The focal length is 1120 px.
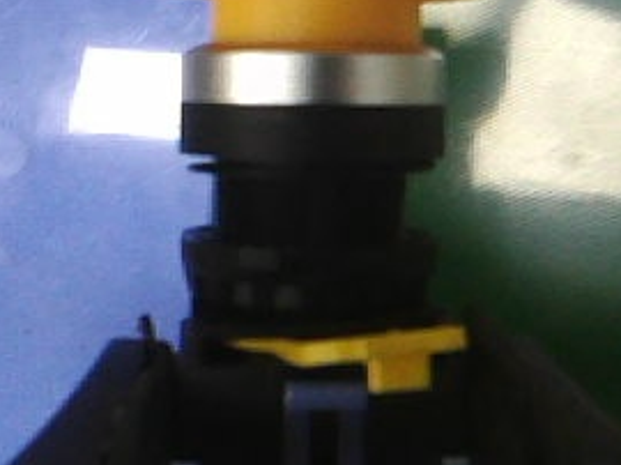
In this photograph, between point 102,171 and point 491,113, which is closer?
point 491,113

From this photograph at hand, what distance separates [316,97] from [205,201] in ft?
0.65

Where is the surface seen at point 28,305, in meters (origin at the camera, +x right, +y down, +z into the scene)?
(-0.079, 0.020, 0.317)

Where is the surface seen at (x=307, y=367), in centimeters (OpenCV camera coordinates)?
(0.0, 1.3, 11.3)

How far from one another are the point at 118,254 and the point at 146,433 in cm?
21.3

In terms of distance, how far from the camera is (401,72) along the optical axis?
4.51 inches

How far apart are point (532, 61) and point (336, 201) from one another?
0.413 ft

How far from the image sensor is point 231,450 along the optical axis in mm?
114

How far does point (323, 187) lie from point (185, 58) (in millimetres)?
21

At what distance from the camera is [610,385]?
235mm

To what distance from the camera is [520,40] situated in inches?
9.03

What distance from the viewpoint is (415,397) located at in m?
0.12

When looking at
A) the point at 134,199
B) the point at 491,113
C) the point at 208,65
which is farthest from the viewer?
the point at 134,199

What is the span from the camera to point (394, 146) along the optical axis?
4.52 inches

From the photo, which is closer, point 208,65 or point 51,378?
point 208,65

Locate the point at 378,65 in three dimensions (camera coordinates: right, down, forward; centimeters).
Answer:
(0.7, -1.7, 11.3)

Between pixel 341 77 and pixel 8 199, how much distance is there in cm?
22.1

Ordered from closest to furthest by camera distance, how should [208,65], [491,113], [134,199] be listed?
[208,65], [491,113], [134,199]

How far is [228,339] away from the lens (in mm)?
115

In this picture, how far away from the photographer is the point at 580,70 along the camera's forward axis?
0.751ft

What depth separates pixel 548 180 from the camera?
0.762 feet

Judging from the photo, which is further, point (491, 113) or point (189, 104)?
point (491, 113)

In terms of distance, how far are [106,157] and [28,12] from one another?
0.04m
